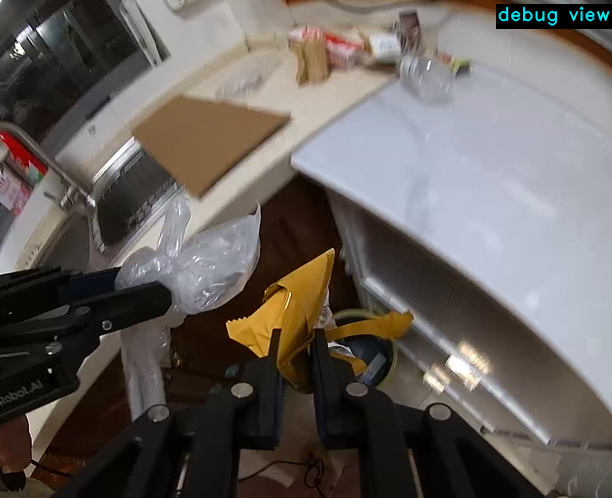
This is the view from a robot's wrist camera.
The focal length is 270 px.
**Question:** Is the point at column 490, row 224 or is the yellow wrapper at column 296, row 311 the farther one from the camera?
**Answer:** point at column 490, row 224

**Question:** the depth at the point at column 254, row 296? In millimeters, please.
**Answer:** 457

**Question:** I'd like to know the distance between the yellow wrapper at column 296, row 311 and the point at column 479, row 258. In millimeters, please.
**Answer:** 158

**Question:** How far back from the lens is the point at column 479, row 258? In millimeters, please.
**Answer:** 181

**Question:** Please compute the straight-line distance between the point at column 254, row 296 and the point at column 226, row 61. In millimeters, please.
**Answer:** 672

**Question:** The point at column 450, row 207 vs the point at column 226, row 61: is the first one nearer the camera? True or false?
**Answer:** true

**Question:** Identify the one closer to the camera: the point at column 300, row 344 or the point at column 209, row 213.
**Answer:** point at column 300, row 344

